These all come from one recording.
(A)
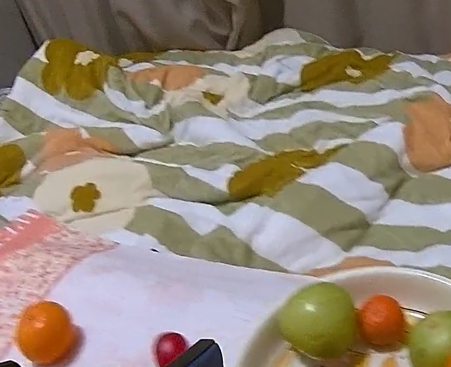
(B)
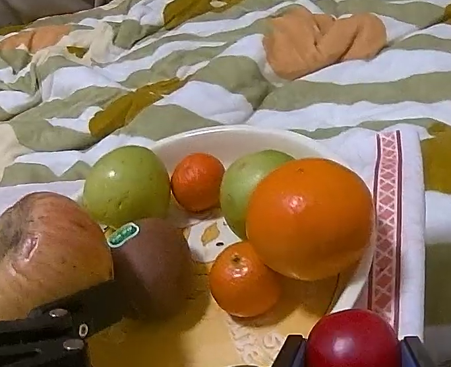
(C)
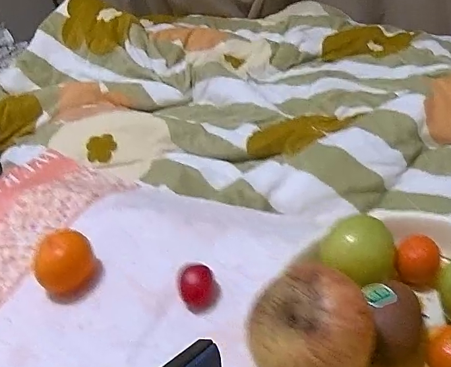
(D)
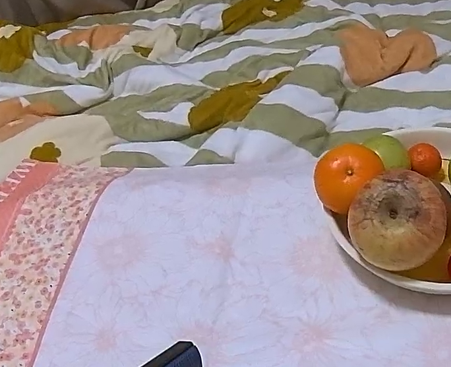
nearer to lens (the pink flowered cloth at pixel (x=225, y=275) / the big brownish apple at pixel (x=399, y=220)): The big brownish apple
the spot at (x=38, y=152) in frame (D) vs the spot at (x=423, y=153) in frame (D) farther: The spot at (x=38, y=152) in frame (D)
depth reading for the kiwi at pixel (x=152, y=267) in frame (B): 0.245 m
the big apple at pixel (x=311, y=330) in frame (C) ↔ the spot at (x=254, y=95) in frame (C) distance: 0.813 m
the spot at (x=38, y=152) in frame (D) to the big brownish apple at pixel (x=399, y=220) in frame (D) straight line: 0.810 m
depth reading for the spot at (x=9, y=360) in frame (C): 0.376 m
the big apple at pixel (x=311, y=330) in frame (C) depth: 0.239 m
